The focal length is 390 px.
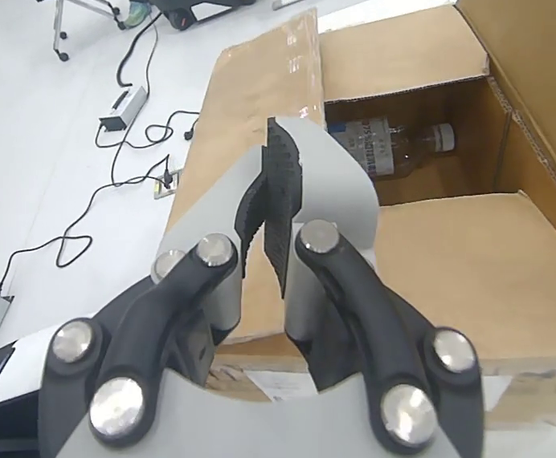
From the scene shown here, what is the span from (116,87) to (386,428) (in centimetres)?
218.9

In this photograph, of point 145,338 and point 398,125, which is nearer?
point 145,338

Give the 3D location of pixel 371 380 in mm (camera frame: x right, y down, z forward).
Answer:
(15, 24, 68)

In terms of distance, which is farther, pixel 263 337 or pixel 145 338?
pixel 263 337

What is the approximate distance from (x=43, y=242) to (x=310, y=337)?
1589mm

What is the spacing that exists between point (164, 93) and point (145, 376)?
6.279 ft

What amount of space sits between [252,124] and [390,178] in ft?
0.66

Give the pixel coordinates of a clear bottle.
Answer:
(395, 143)

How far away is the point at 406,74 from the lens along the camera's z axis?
276 mm

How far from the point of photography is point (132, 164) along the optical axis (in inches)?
60.22

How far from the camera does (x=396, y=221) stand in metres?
0.27

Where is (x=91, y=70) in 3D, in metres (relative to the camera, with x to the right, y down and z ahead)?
(-1.103, -0.908, 2.102)

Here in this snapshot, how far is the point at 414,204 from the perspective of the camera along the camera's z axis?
0.890 ft

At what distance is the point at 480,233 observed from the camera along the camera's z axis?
23.1cm

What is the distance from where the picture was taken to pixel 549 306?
0.599 feet

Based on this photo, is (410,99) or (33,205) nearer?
(410,99)

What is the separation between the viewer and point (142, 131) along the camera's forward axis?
163.8 cm

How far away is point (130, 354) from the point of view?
0.227 ft
